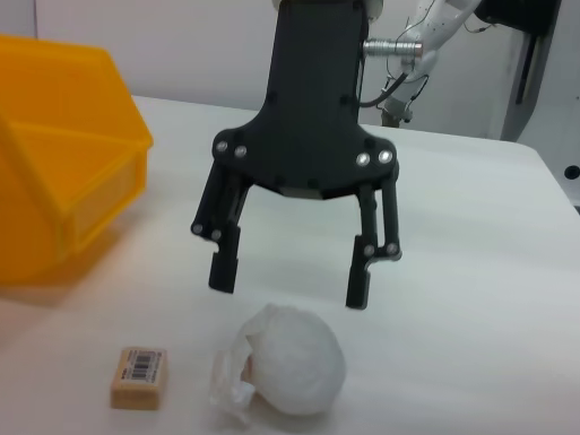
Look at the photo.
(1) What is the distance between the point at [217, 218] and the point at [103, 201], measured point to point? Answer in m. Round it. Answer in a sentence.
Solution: The point at [217, 218] and the point at [103, 201] sit about 0.14 meters from each other.
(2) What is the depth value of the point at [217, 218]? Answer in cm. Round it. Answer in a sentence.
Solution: The range from the camera to the point at [217, 218] is 32 centimeters.
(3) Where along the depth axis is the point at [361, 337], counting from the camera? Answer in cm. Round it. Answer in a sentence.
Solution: Along the camera's viewing axis, the point at [361, 337] is 40 centimeters out.
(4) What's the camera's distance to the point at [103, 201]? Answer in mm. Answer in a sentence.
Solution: In this image, the depth of the point at [103, 201] is roughly 434 millimeters.
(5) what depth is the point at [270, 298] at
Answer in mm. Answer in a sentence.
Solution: The point at [270, 298] appears at a camera distance of 429 millimeters.
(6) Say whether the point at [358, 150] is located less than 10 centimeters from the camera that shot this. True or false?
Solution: False
